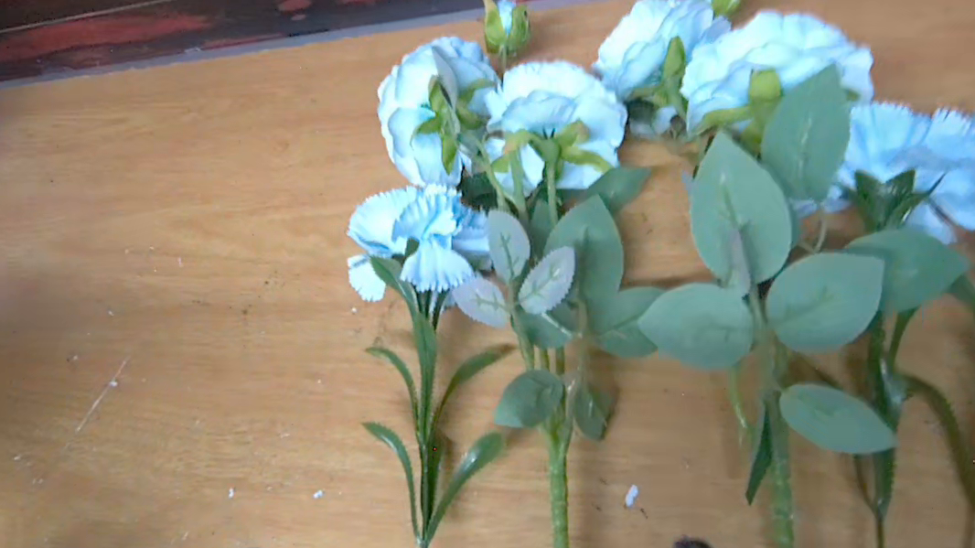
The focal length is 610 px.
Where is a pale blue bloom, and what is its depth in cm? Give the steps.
Pixel: (424, 217)
Edges: (362, 248), (486, 229)
Apparent span = √((486 − 362)² + (248 − 229)²) = 125 px
Physical span ≈ 6.0 cm
Distance = focal length × physical span / apparent span = 610 × 6.0 / 125 = 29.3 cm
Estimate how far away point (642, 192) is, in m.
0.32
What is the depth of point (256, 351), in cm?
33.9
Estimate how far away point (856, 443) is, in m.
0.20
